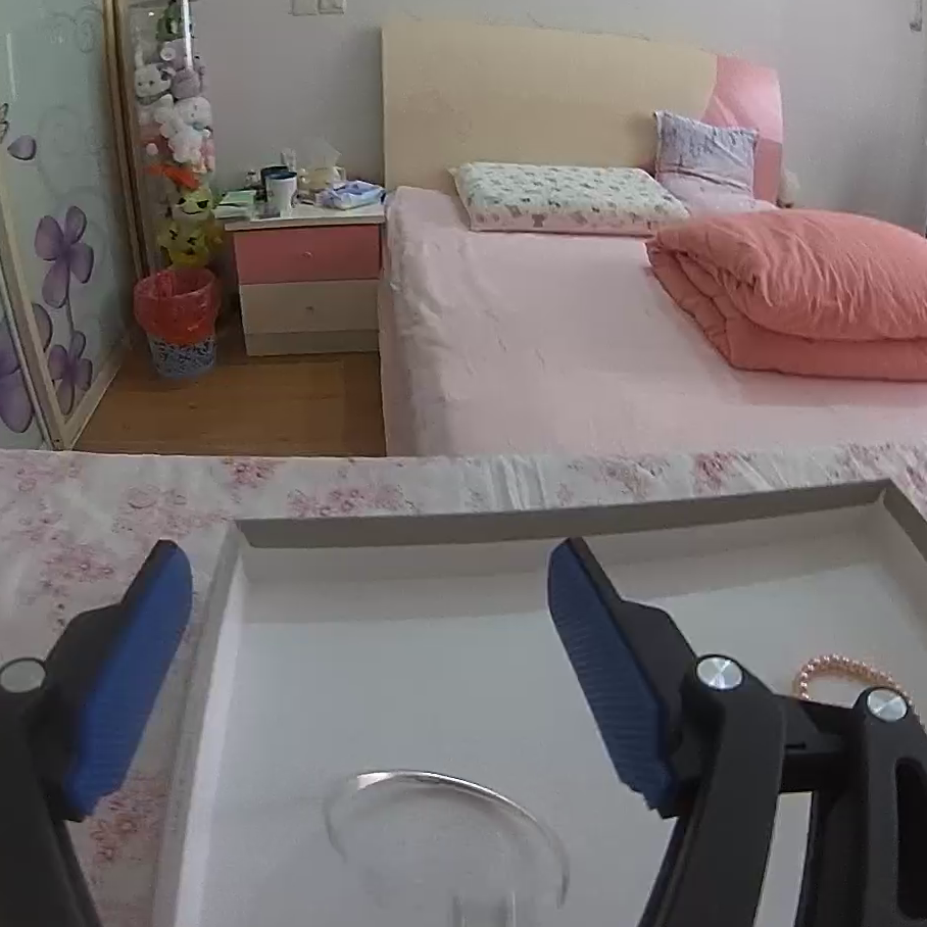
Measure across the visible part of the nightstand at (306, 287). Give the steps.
Physical span ~ 45.4 cm
Opposite edges: (303, 205), (310, 352)
Span in the image = sqrt((310 - 303)**2 + (352 - 205)**2) = 147 px
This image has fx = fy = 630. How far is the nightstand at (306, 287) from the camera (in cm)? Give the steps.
Depth = focal length * physical span / span in the image = 630 * 45.4 / 147 = 194.6 cm
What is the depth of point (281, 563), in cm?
24.0
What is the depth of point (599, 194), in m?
1.629
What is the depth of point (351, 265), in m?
1.806
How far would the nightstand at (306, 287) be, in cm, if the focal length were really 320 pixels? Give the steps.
Depth = focal length * physical span / span in the image = 320 * 45.4 / 147 = 98.8 cm
